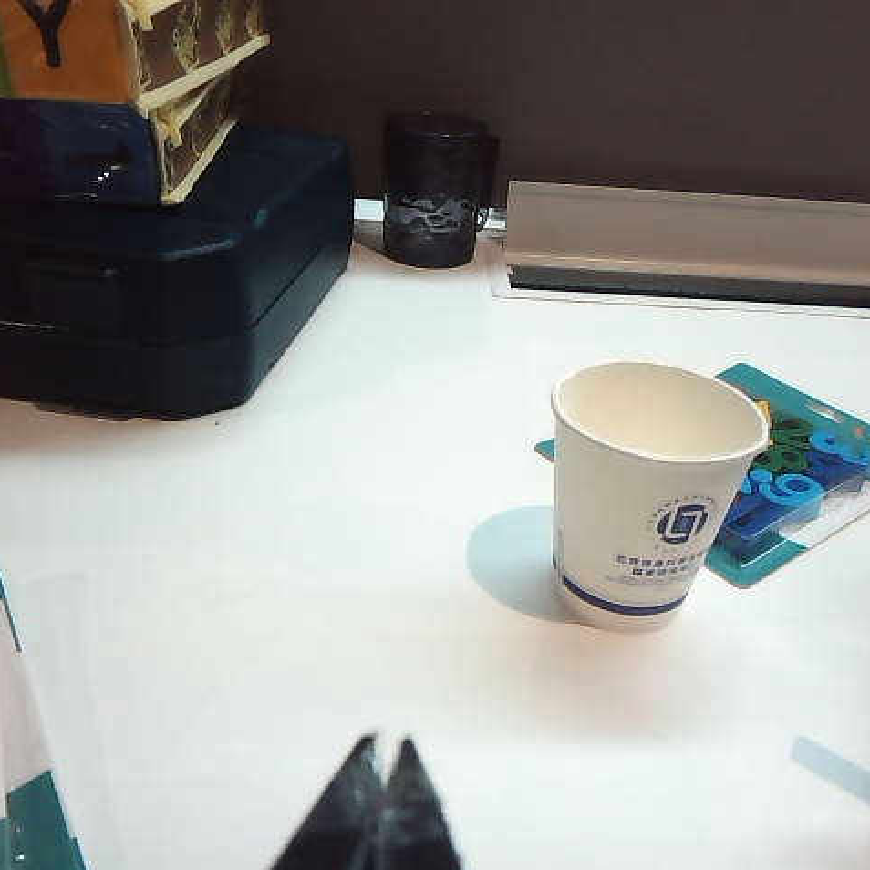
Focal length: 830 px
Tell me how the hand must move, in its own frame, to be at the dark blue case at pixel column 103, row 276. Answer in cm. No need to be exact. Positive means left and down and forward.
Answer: 16, 4, 30
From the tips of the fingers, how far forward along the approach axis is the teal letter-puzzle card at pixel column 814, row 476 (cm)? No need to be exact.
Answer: 28
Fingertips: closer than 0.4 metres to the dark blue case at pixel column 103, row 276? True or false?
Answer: true
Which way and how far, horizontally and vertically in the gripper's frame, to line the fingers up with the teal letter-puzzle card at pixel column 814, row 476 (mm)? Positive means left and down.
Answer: -176, 131
